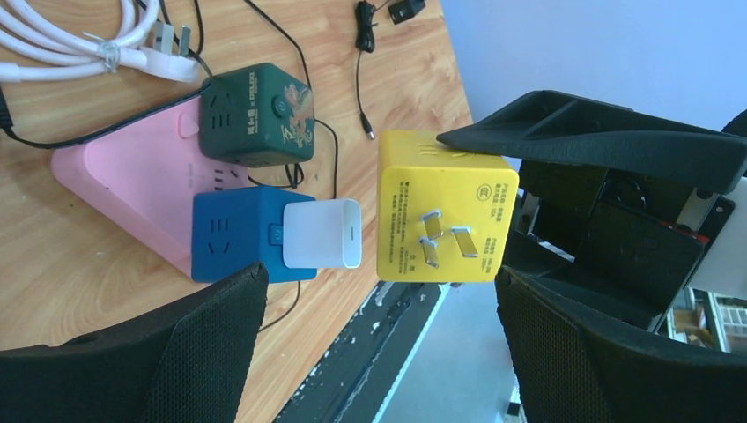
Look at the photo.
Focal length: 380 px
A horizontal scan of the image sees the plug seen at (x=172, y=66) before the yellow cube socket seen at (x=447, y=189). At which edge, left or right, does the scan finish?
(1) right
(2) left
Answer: 1
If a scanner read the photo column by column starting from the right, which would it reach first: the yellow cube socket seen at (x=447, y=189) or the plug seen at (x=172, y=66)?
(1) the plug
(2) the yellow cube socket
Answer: 2
